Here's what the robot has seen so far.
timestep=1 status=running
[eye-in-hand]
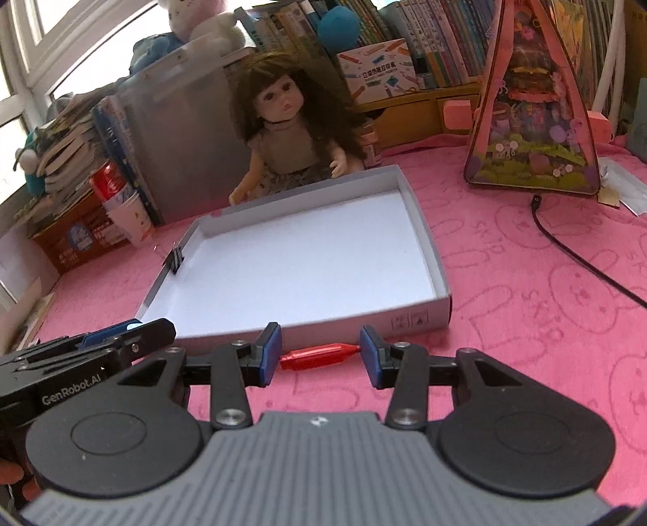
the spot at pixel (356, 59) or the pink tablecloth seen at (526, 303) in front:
the pink tablecloth seen at (526, 303)
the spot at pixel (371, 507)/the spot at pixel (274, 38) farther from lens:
the spot at pixel (274, 38)
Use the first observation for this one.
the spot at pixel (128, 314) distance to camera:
350 millimeters
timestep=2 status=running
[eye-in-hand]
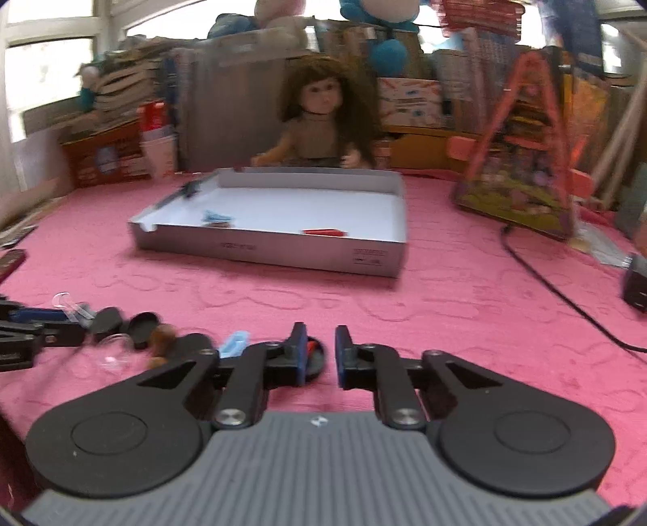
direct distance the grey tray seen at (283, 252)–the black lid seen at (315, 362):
117 millimeters
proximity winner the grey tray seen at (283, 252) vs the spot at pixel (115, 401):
the spot at pixel (115, 401)
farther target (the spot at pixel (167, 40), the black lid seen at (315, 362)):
the spot at pixel (167, 40)
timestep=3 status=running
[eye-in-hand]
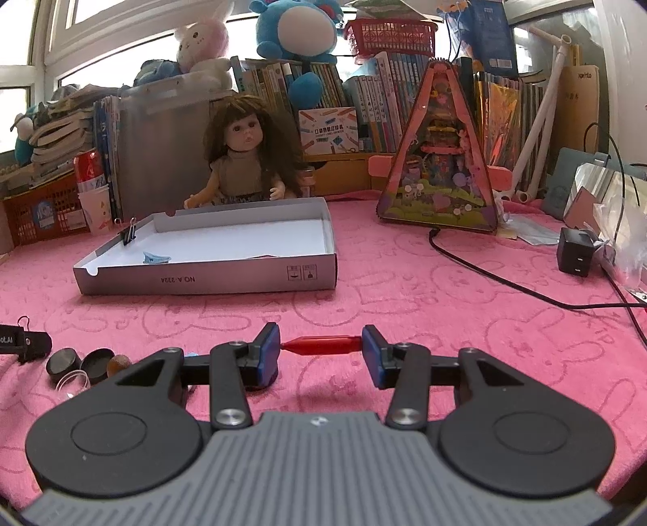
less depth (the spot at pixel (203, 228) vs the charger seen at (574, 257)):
the charger seen at (574, 257)
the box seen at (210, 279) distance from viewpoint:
268 millimeters
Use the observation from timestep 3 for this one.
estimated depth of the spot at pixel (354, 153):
584 millimeters
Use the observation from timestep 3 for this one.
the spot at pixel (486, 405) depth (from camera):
55 millimeters
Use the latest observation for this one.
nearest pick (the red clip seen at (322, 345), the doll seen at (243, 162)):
the red clip
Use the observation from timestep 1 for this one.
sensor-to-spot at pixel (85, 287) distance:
478 millimeters
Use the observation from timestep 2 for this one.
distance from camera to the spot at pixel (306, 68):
412 millimeters
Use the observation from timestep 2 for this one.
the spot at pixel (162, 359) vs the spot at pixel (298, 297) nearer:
the spot at pixel (162, 359)
